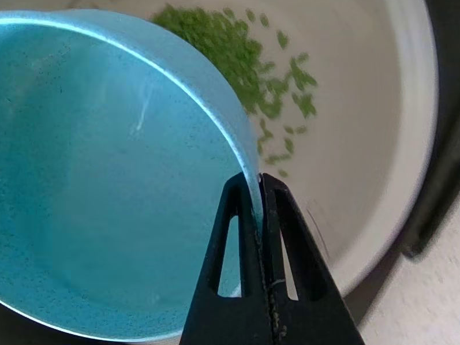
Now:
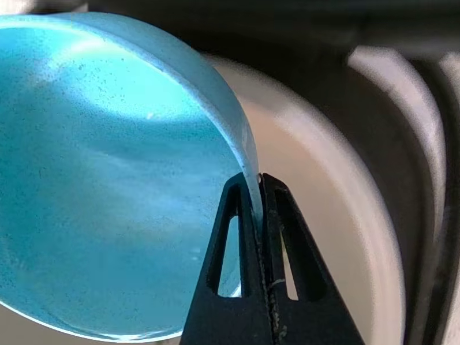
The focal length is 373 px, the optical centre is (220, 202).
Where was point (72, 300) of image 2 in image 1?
[82, 107]
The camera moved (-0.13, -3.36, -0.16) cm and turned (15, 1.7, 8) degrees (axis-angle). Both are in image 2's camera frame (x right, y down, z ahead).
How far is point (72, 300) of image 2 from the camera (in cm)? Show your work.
Match in image 1: (82, 107)
Lens distortion: small
With the camera's turn undone = (82, 107) rotated by (-15, -1.7, -8) degrees = (68, 226)
Parallax in y = 226 - 300 = -74 px
Pixels from centre = 226 - 202 = 24 px
Depth = (focal length * move down - pixels from centre * move ahead) / parallax = (373 * (-3.36) - 24 * (-0.16)) / (-74) = (-1253.28 - (-3.84)) / (-74) = -1249.44 / (-74) = 16.9 cm
